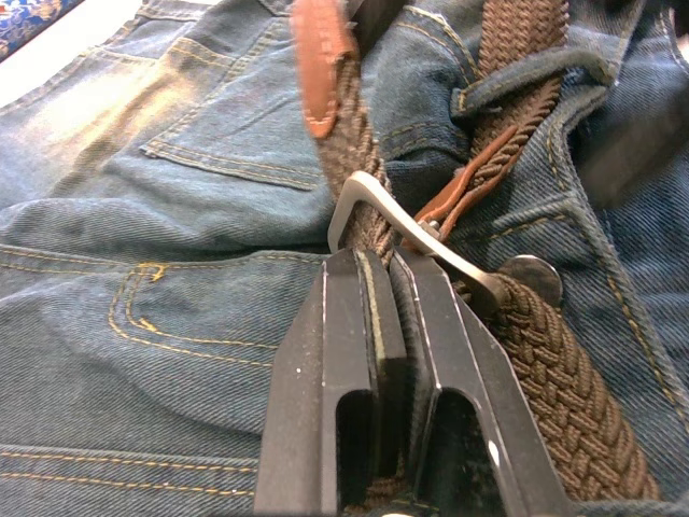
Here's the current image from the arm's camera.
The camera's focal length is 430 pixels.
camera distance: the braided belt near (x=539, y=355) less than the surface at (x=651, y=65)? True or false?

true

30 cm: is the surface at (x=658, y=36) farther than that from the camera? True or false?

false

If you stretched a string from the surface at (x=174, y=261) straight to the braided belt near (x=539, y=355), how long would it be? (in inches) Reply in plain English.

distance from the surface at (x=174, y=261) to the braided belt near (x=539, y=355) is roughly 5.7 in

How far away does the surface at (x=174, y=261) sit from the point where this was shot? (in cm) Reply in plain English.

The z-distance from the camera to the surface at (x=174, y=261) is 17.5 cm.

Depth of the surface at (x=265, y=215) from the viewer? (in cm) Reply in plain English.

The surface at (x=265, y=215) has a depth from the camera of 16.4 cm.

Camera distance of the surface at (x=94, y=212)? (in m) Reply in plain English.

From the viewpoint of this photo, the surface at (x=94, y=212) is 0.192 m away.

